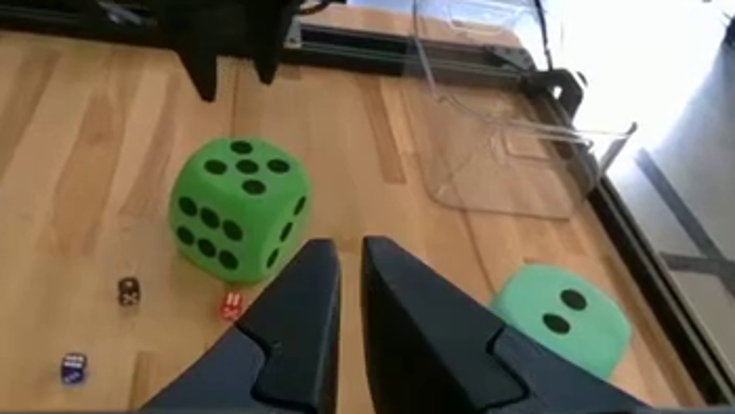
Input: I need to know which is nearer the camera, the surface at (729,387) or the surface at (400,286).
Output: the surface at (400,286)
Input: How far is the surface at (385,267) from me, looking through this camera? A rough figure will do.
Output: 95 mm
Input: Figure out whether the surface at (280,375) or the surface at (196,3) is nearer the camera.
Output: the surface at (280,375)
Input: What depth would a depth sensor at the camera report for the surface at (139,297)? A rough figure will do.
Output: 473 mm
